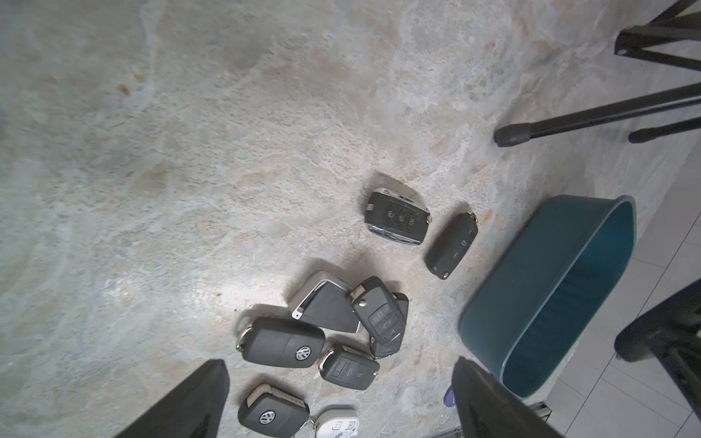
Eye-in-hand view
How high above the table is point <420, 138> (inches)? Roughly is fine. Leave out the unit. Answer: 0
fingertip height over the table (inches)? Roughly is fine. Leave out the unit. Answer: 4
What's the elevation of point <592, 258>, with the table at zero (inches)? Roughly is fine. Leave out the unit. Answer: 1
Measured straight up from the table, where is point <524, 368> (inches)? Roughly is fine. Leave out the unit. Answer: 2
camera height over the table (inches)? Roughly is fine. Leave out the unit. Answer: 6
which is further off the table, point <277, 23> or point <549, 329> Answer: point <549, 329>
